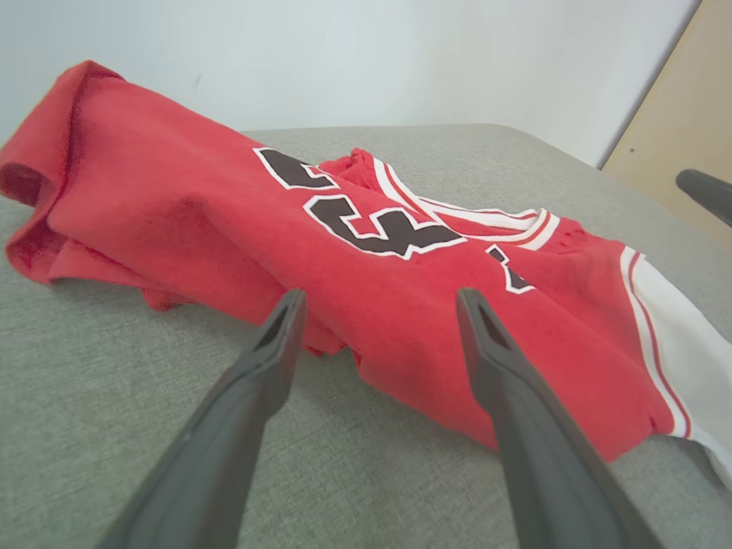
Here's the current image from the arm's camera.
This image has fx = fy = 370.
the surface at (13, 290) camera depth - 157 mm
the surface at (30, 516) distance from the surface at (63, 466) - 15 mm
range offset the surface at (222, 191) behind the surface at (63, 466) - 43 mm
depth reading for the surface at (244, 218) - 153 mm
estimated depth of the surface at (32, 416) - 122 mm
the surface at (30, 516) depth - 103 mm
